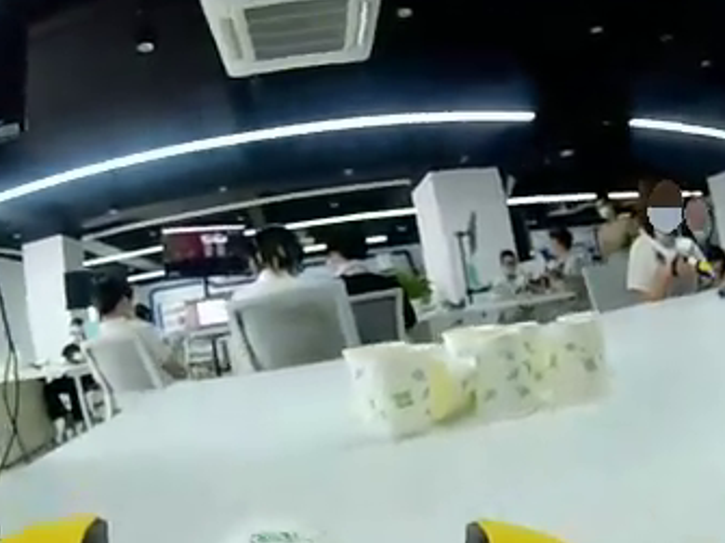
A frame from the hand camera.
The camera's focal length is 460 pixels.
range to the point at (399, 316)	8.0 ft.
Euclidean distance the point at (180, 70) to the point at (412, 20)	5.5 ft.
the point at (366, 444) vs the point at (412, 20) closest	The point at (366, 444).
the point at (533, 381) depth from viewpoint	1.4 ft.
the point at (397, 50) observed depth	10.3 ft.
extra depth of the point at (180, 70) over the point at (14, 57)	8.4 ft.
